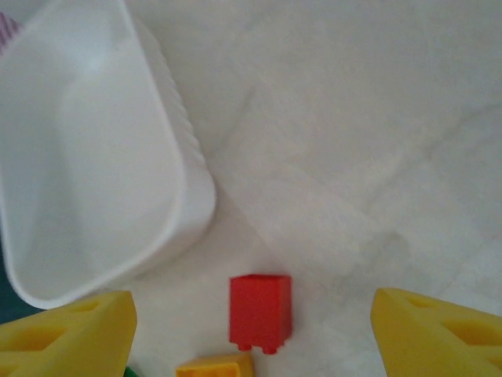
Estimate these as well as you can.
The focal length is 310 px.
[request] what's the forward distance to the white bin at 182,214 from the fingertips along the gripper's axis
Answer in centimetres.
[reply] 8.6
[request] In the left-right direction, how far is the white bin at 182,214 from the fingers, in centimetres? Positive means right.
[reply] -4.0
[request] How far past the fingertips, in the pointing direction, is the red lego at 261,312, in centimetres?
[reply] 6.2
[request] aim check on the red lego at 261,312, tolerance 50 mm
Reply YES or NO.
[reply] NO.
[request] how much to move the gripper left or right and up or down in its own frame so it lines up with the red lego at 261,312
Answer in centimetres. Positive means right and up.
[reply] 0.7, -7.2
